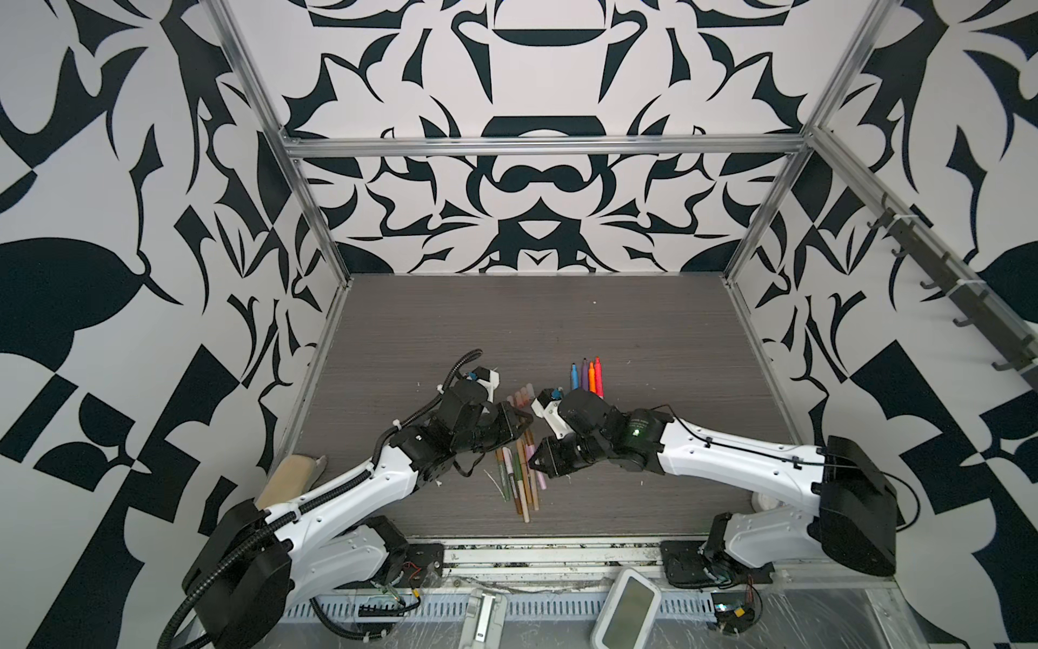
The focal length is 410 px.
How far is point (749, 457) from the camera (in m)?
0.49
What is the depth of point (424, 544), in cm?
76.8
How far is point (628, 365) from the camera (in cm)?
103.6
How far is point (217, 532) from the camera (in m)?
0.42
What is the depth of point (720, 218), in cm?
112.8
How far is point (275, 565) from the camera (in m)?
0.40
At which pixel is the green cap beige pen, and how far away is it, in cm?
(516, 462), 86.4 cm
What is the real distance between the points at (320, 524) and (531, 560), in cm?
45.5
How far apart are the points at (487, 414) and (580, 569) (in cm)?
34.1
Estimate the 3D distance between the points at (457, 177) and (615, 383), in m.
0.65
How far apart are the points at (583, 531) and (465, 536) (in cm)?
22.8
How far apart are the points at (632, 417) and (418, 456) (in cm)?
31.8
